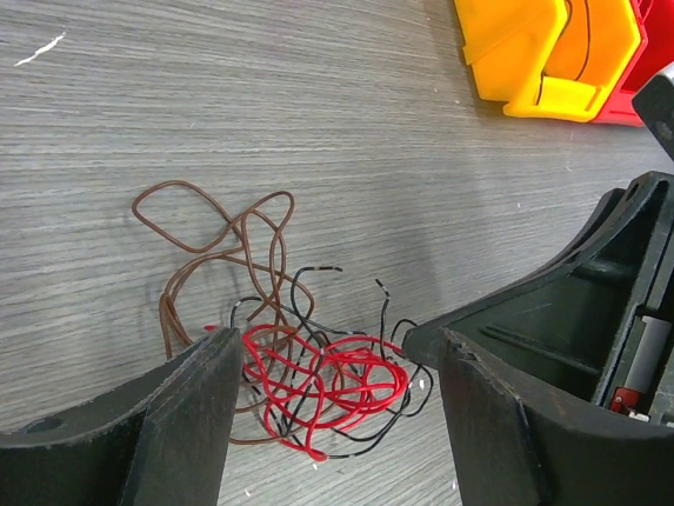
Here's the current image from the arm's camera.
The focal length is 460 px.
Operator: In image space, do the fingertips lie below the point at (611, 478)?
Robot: No.
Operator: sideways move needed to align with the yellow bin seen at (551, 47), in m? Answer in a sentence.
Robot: Seen from the wrist camera, the yellow bin seen at (551, 47) is offset from the fingertips by 0.13 m to the right.
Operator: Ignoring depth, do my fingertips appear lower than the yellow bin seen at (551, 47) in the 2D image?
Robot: Yes.
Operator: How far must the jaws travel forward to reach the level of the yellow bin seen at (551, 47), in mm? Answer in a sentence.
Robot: Looking down the gripper's axis, the fingertips are behind the yellow bin seen at (551, 47) by 222 mm.
